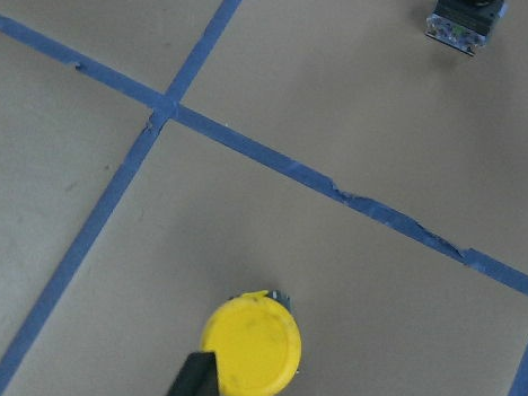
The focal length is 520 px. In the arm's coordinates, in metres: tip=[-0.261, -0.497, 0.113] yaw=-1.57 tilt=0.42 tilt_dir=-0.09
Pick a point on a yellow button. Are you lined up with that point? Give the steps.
Yellow button: pixel (251, 334)
Spot straight below the gripper: (351, 352)
Error right in the image ≈ -0.043 m
Error up in the image ≈ 0.009 m
Image right, in the arm's axes = (cos(yaw), sin(yaw)) = (cos(-1.57), sin(-1.57)) = (0.001, -1.000)
Image up, in the arm's axes = (-sin(yaw), cos(yaw)) = (1.000, 0.001)
Move = error right · image right + error up · image up = -0.043 · (0.001, -1.000) + 0.009 · (1.000, 0.001) = (0.009, 0.043) m
Goal = tip + move = (-0.261, -0.497) + (0.009, 0.043) = (-0.252, -0.454) m
Distance to move = √(0.009² + 0.043²) = 0.044 m
Lined up (within 0.02 m)? 0.044 ≥ 0.02, so no
